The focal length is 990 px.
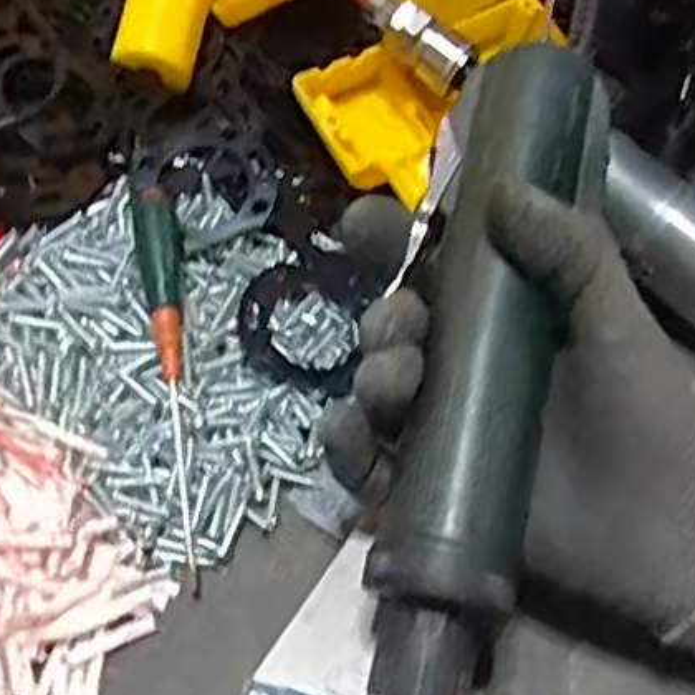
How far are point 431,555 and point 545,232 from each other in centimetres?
9.6

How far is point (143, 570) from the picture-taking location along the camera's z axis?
1.105ft

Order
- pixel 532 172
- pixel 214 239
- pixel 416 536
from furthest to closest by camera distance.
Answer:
1. pixel 214 239
2. pixel 532 172
3. pixel 416 536

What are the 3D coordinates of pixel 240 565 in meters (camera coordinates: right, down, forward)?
(-0.038, 0.077, 0.343)

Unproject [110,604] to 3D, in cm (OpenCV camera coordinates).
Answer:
(-8.0, 8.7, 32.8)

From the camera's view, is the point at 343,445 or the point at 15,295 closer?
the point at 343,445

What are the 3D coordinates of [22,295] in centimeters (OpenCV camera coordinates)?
(-12.3, -2.0, 37.2)

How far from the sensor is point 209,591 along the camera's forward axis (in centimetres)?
33.6

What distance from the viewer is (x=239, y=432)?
35.9 cm

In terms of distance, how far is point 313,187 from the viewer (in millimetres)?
423

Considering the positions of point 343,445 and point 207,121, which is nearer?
point 343,445

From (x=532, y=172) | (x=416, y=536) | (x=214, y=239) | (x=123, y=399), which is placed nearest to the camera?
(x=416, y=536)

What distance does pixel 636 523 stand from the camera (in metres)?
0.284

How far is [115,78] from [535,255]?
8.55 inches

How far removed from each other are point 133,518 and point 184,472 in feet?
0.079

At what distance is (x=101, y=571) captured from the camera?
33.4cm

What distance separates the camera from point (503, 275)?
0.296 meters

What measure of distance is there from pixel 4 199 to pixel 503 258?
198 mm

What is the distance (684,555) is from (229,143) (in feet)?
0.770

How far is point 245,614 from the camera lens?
1.097 feet

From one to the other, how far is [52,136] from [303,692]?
239 millimetres

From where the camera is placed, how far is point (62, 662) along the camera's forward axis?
12.45 inches

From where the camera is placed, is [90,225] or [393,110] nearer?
[90,225]
